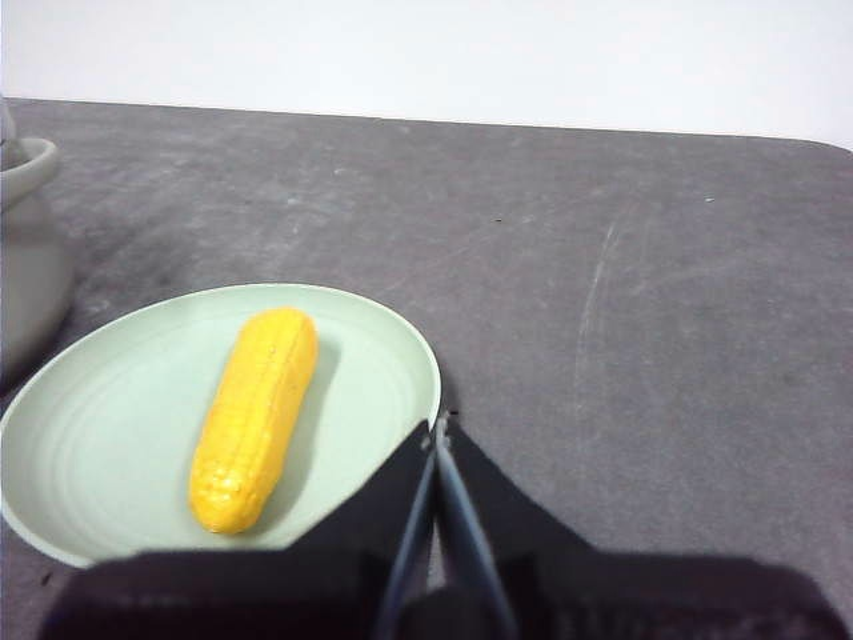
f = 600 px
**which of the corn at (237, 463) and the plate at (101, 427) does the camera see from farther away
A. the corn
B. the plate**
B. the plate

